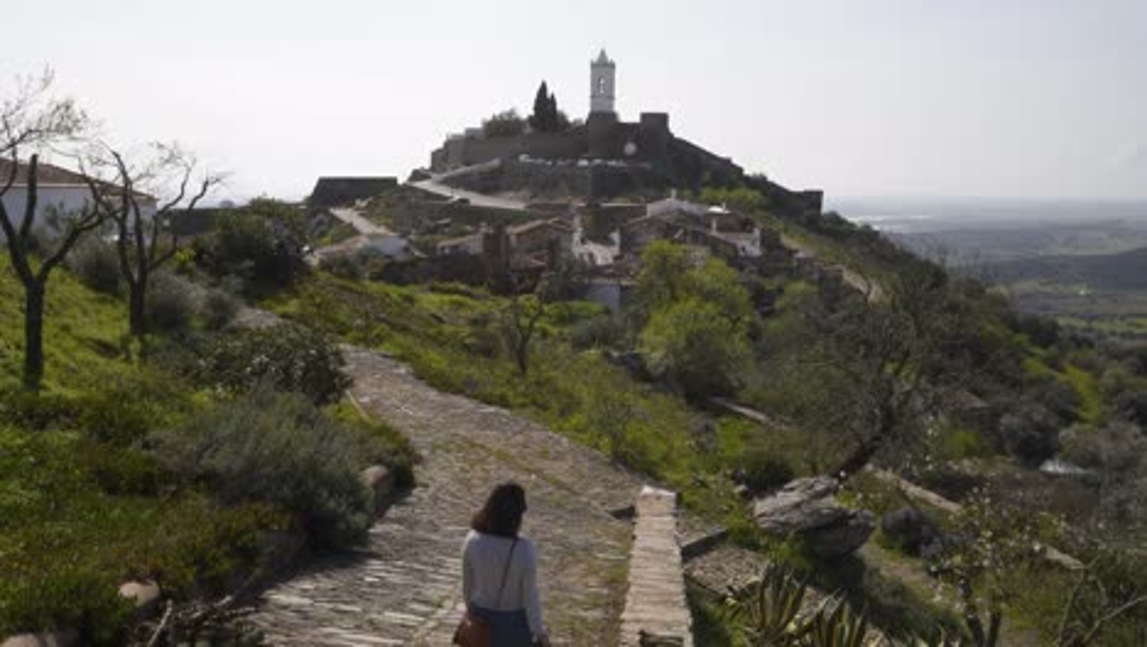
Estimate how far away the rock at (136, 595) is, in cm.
706.2
